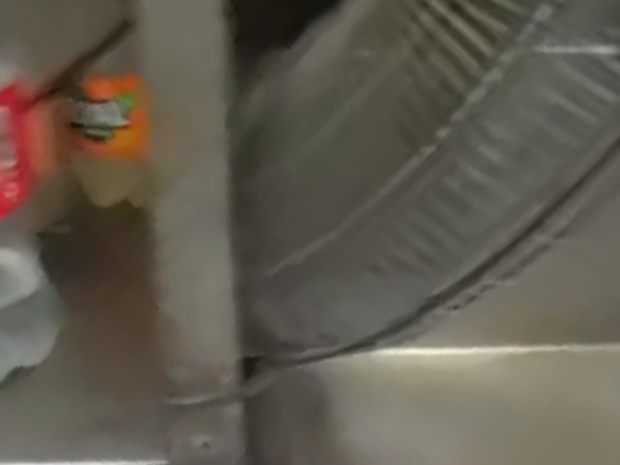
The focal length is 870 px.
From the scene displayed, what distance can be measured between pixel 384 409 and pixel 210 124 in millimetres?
641

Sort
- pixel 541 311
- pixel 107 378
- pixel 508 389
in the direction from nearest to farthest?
pixel 107 378
pixel 508 389
pixel 541 311

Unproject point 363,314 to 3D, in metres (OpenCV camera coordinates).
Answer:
(0.030, 0.047, 0.511)

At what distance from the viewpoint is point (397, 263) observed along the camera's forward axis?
483 millimetres

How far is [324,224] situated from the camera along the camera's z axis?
46.0 cm

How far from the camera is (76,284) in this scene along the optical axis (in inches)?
27.29

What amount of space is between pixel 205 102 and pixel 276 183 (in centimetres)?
9.6

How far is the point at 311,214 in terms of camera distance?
46.1 cm

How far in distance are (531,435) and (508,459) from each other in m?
0.035

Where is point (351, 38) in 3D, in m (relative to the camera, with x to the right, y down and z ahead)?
(0.020, -0.094, 0.426)

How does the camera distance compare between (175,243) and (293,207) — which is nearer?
(175,243)

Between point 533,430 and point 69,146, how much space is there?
55.8cm

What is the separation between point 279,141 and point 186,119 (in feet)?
0.275

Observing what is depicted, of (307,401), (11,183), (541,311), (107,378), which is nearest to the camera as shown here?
(11,183)

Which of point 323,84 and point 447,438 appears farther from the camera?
point 447,438

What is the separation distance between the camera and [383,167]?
0.430m

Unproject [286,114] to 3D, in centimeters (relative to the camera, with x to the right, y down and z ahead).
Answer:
(-1.3, -6.2, 45.6)

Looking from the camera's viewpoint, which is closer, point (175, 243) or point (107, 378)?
point (175, 243)

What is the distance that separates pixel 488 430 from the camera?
0.945m

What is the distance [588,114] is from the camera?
48.5 centimetres

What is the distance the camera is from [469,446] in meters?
0.944

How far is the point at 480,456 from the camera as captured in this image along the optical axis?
94.2 cm

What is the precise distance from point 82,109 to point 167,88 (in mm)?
347
